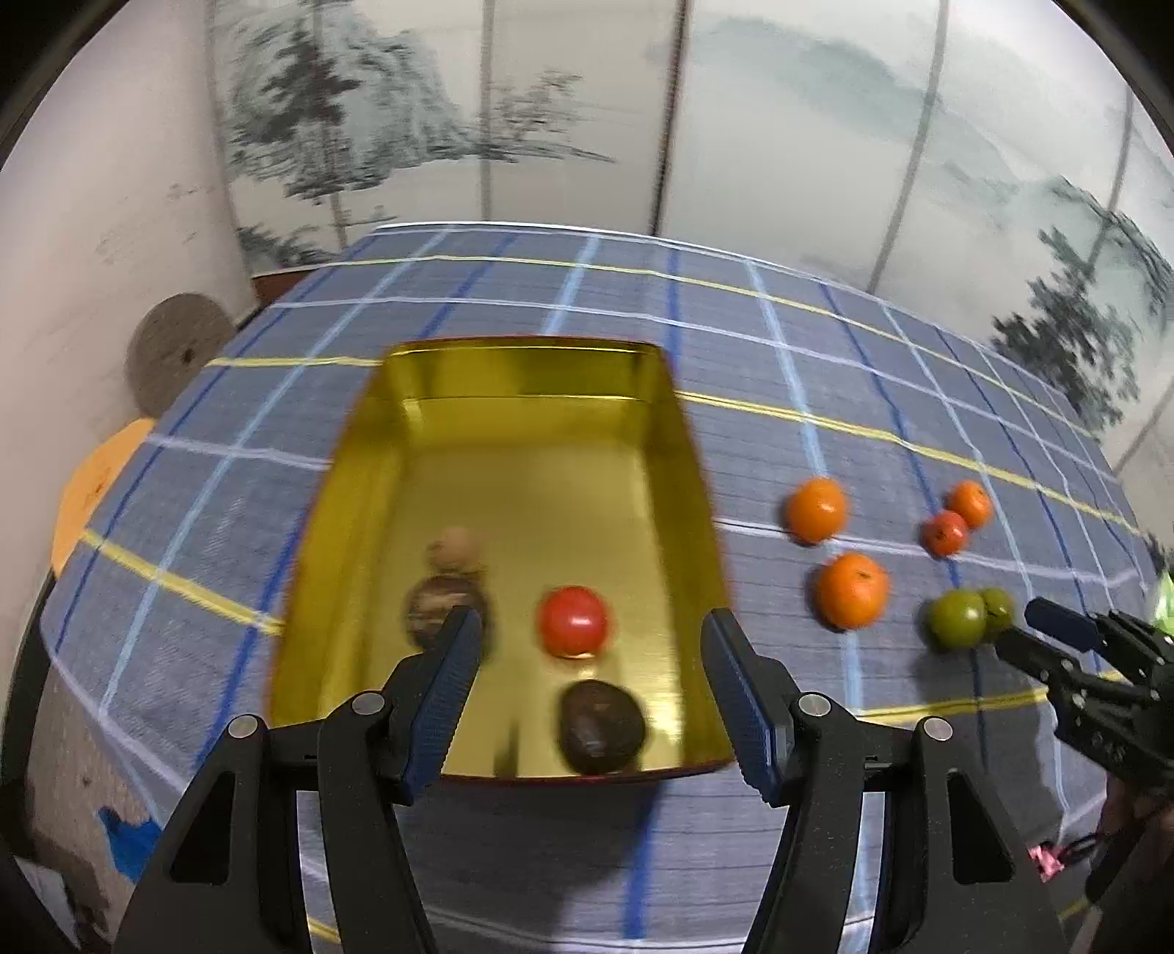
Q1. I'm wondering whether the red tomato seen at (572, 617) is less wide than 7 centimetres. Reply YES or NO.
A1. YES

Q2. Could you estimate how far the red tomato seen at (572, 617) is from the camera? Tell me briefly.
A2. 17.8 centimetres, roughly.

